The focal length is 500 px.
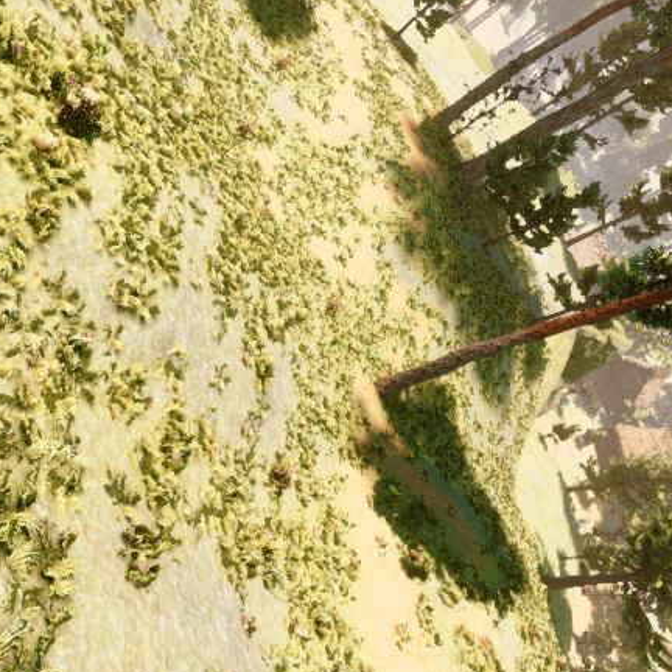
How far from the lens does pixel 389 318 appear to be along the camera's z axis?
22.6m

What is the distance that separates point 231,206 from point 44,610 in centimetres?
1067

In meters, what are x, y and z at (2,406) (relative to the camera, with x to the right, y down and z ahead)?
(-3.37, 0.71, 4.64)

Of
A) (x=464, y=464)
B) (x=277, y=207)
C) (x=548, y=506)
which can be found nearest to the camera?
(x=277, y=207)

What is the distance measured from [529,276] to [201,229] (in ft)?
102

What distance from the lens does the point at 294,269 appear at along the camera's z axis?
17573 millimetres

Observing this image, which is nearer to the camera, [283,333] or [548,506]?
[283,333]

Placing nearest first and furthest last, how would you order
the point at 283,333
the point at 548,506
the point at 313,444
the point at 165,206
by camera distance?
the point at 165,206 < the point at 283,333 < the point at 313,444 < the point at 548,506

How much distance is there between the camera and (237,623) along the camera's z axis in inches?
339

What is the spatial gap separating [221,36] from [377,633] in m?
20.2

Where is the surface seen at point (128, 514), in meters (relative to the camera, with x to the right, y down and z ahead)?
(-2.67, 2.28, 6.09)

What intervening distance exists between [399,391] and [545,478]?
111 ft

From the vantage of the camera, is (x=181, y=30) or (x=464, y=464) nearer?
(x=181, y=30)

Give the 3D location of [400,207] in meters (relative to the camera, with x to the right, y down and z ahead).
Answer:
(2.93, -6.14, 24.31)

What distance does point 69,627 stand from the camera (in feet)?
13.9

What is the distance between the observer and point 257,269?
1306cm

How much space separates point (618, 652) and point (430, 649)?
5827 centimetres

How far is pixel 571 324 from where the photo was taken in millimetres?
16794

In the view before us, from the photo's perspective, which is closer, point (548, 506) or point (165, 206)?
point (165, 206)

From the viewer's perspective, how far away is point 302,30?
24.1m

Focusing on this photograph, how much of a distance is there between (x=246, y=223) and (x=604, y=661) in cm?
6067

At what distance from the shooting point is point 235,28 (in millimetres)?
19720

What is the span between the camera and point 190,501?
8104 millimetres
